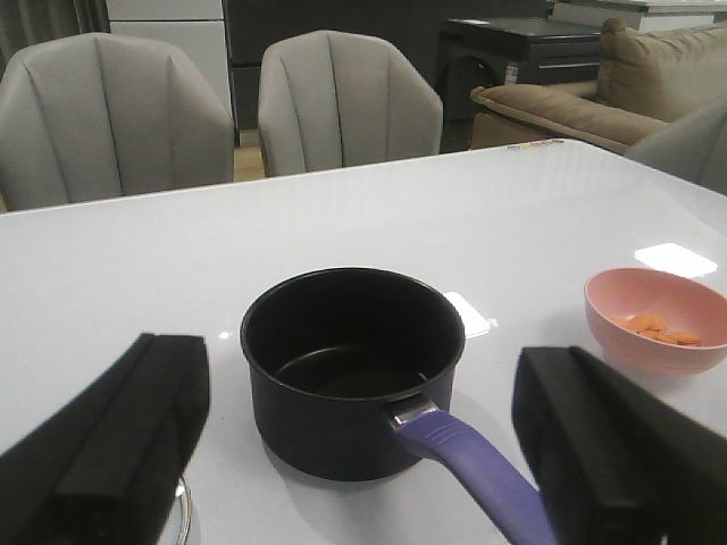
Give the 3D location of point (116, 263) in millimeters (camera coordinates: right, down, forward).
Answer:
(-296, 20, 670)

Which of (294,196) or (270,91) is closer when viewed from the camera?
(294,196)

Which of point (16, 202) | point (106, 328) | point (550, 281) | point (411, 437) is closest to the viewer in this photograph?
point (411, 437)

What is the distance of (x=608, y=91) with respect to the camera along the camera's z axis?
1.883m

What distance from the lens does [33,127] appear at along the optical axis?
1.125 metres

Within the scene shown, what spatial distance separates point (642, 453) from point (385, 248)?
64.3cm

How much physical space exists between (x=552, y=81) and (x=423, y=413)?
1.929 metres

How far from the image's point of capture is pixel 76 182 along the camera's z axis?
1.214 m

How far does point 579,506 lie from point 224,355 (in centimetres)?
47.2

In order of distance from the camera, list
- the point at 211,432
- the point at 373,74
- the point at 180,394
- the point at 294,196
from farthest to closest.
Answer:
the point at 373,74 → the point at 294,196 → the point at 211,432 → the point at 180,394

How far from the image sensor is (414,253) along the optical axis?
0.711m

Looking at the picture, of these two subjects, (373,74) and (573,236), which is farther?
(373,74)

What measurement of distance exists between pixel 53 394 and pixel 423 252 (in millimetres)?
428

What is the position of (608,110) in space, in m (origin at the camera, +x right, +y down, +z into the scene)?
(0.674, -0.378, 1.552)

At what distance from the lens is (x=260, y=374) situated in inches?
14.84

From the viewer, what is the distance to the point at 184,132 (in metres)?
1.245

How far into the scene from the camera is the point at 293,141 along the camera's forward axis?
4.325ft

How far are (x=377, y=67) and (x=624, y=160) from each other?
0.642 metres

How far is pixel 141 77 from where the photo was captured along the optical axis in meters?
1.230

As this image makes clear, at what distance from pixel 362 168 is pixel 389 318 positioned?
1.728 feet

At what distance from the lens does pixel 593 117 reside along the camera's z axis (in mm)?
1554

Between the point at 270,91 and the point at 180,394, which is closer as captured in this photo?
the point at 180,394

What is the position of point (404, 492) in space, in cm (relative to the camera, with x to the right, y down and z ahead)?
(2.8, 17.2, 39.3)
